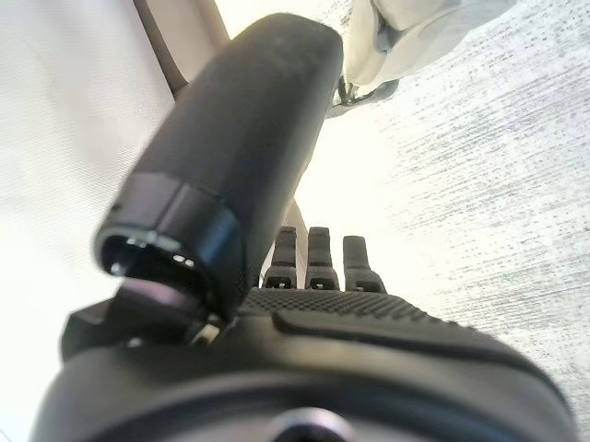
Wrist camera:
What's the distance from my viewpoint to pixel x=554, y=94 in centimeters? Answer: 41.7
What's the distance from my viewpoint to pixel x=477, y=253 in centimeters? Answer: 51.9
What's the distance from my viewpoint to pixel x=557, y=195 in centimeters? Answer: 45.1
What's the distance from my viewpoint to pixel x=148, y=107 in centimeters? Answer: 36.2
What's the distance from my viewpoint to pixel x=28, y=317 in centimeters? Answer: 33.1
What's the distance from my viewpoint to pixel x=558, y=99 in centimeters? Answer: 41.7
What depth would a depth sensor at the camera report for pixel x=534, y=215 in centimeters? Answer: 46.9
